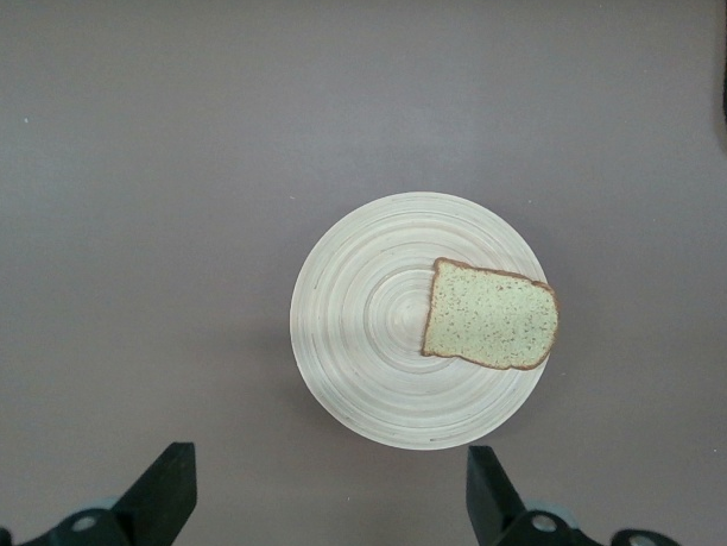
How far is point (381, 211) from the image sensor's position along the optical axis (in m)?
0.515

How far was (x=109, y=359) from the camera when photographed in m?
0.579

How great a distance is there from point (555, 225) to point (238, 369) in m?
0.422

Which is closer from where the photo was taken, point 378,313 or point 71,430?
point 378,313

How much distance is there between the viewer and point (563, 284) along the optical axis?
547mm

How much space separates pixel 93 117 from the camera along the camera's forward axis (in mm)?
549

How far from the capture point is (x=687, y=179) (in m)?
0.527

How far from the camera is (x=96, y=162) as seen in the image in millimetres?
555

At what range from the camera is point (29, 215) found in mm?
564

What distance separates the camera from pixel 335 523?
1.930ft

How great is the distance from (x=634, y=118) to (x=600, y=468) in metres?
0.421

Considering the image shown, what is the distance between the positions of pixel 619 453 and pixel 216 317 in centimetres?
52.6

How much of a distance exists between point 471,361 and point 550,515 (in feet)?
1.407

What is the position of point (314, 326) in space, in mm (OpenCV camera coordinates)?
(-58, 63, 541)

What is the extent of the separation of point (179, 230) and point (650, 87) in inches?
22.49

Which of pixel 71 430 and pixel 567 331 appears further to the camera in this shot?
pixel 71 430

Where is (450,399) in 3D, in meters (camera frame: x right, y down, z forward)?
(0.104, 0.150, 0.544)

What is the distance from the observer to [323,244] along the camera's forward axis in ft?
1.705

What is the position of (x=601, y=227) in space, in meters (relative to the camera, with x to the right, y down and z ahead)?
(0.279, -0.053, 0.537)

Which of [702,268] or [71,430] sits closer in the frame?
[702,268]

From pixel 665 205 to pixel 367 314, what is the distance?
36.9 cm
